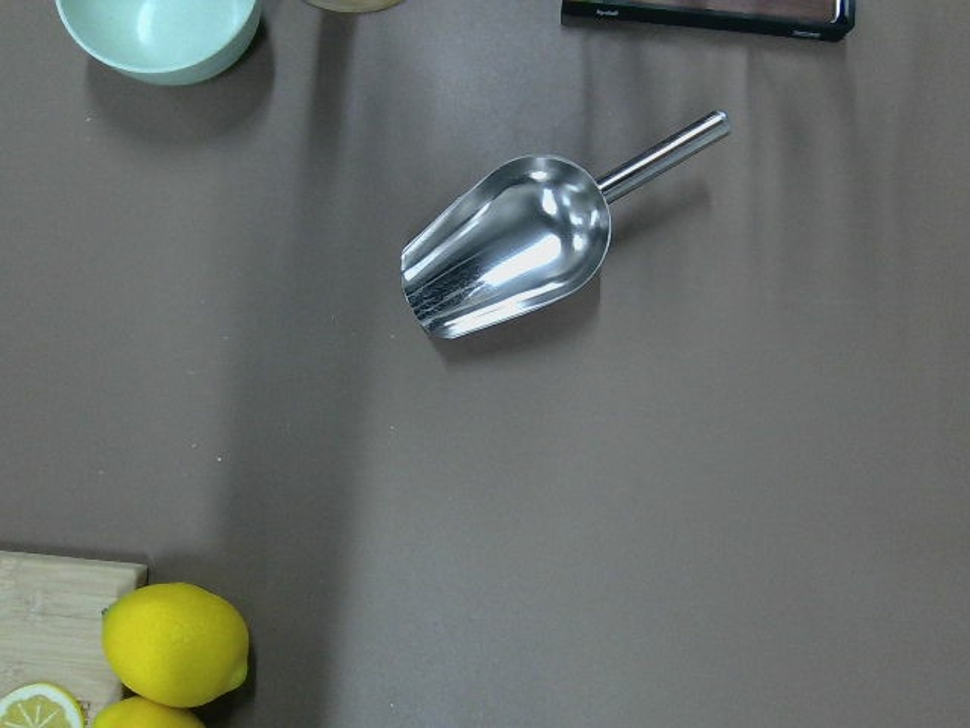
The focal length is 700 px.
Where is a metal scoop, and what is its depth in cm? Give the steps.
Position in the image: (523, 238)
Edge pixels: (408, 302), (726, 120)
Apparent size = sqrt((726 - 408)^2 + (302 - 120)^2) = 366 px
Physical size ≈ 23.8 cm
Distance from the camera = focal length * physical size / apparent size = 700 * 23.8 / 366 = 45.5 cm
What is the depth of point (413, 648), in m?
0.462
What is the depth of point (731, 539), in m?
0.474
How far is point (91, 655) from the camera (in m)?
0.442
